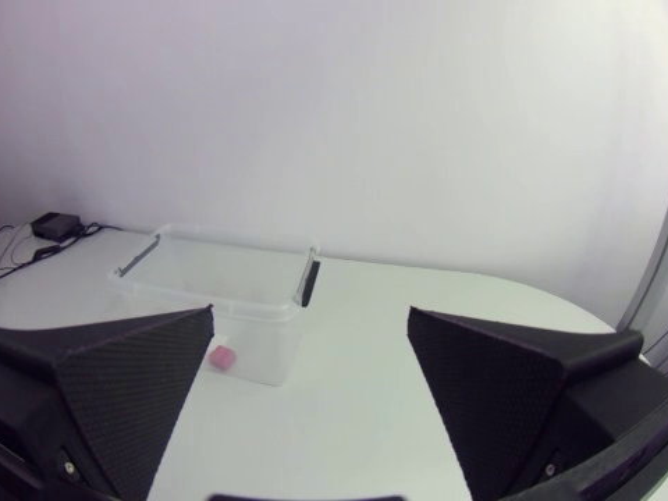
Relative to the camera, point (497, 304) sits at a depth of 619mm.
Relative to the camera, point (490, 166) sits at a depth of 585mm.
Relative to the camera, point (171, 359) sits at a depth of 72mm.
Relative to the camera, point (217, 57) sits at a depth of 554mm.
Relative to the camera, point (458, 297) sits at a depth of 645mm.
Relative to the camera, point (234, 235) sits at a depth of 504mm.
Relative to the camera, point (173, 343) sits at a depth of 73mm.
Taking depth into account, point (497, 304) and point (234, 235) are 552mm apart.
